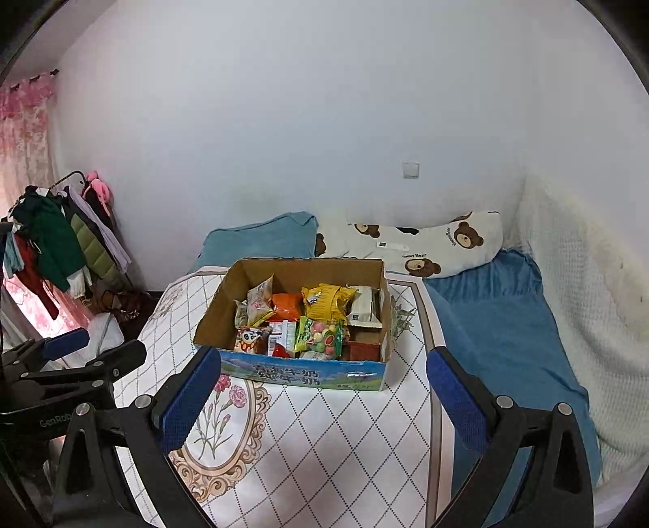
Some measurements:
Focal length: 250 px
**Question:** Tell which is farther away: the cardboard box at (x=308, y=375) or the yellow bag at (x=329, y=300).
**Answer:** The yellow bag

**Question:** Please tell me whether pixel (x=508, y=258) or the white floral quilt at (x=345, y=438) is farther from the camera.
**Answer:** Pixel (x=508, y=258)

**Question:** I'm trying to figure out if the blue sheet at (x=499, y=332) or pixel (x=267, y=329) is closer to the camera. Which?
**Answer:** Pixel (x=267, y=329)

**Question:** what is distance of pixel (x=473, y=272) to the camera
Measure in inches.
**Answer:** 42.4 inches

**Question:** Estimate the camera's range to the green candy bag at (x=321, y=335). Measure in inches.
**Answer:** 17.8 inches

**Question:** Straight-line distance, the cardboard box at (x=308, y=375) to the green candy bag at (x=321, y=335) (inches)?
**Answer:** 3.3 inches

